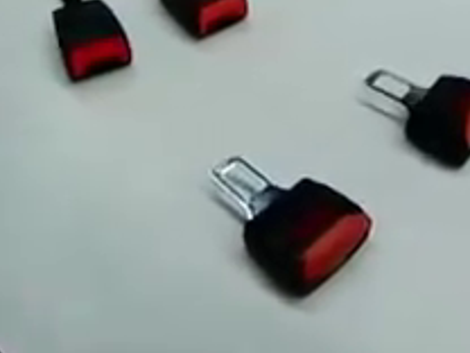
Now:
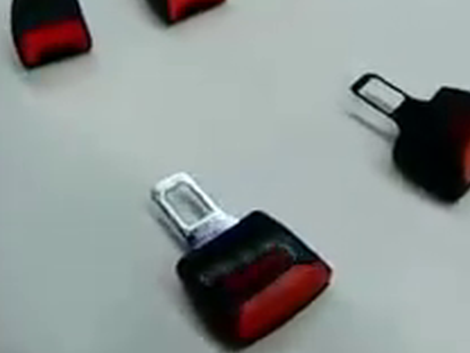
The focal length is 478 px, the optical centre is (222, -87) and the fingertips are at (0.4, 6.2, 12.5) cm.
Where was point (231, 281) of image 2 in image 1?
[292, 234]
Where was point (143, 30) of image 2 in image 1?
[175, 44]
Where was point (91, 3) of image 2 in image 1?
[128, 22]
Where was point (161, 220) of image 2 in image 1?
[217, 197]
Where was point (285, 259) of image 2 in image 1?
[334, 213]
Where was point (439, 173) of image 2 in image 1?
[445, 144]
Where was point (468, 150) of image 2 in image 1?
[469, 124]
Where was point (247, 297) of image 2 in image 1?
[307, 246]
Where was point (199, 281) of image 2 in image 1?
[262, 239]
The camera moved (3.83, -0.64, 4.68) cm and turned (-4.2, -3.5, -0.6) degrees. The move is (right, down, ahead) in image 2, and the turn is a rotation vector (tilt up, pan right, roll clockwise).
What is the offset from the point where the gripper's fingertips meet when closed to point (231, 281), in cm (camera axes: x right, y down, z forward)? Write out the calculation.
Same point in image 1: (292, 234)
Lens distortion: too large to triangulate
Depth ~ 14.1 cm
Right of the camera ~ 0.3 cm
Down from the camera ~ 13.9 cm
From the fingertips = (right, down, depth) - fingertips = (0.3, 13.9, 14.1) - (0.4, 6.2, 12.5) = (-0.1, 7.7, 1.6) cm
Between the fingers? no
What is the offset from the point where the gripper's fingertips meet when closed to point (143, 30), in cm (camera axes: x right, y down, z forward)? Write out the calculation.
Same point in image 1: (175, 44)
Lens distortion: small
Without the rotation = (175, 44) rotated by (4.2, 3.5, 0.6) degrees = (204, 6)
Parallax in x = 204 - 143 = 61 px
Pixels from centre = 204 - 222 = -18 px
Depth = (focal length * move right - pixels from centre * move ahead) / parallax = (478 * 3.83 - (-18) * 4.68) / 61 = (1830.74 - (-84.24)) / 61 = 1914.98 / 61 = 31.4 cm
Right of the camera ~ -5.3 cm
Down from the camera ~ 7.9 cm
From the fingertips = (right, down, depth) - fingertips = (-5.3, 7.9, 31.4) - (0.4, 6.2, 12.5) = (-5.7, 1.7, 18.9) cm
Between the fingers? no
